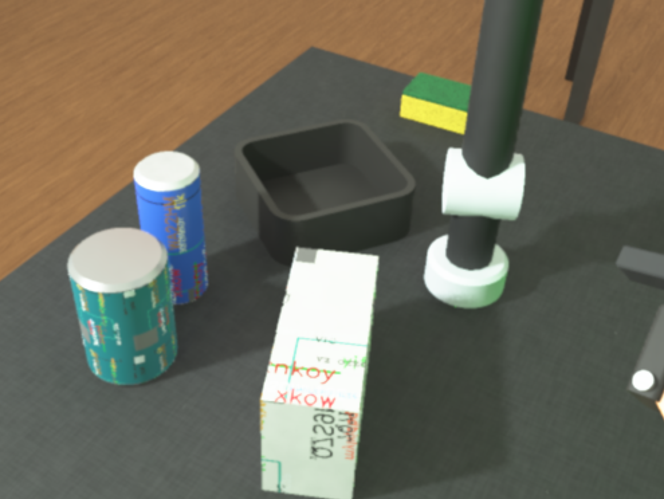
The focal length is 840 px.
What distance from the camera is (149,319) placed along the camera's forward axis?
2.097ft

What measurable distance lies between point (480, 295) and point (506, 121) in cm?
16.9

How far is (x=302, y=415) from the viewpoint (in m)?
0.549

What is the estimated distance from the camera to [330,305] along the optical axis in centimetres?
61.3

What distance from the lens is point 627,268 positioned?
21.3 cm

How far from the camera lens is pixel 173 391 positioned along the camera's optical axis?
0.676 metres

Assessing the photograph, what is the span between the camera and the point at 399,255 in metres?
0.816

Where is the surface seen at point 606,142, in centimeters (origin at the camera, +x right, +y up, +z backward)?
(32.2, 12.5, -98.7)

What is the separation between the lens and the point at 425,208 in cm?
87.6

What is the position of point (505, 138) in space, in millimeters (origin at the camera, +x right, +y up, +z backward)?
(137, 88, -667)

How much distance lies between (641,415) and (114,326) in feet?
1.379

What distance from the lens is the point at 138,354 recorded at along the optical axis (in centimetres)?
65.5

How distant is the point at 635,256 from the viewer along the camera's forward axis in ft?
0.698

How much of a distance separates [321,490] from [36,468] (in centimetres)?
20.9

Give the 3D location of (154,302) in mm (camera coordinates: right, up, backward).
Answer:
(-134, -40, -634)

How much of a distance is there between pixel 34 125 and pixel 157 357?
6.822ft
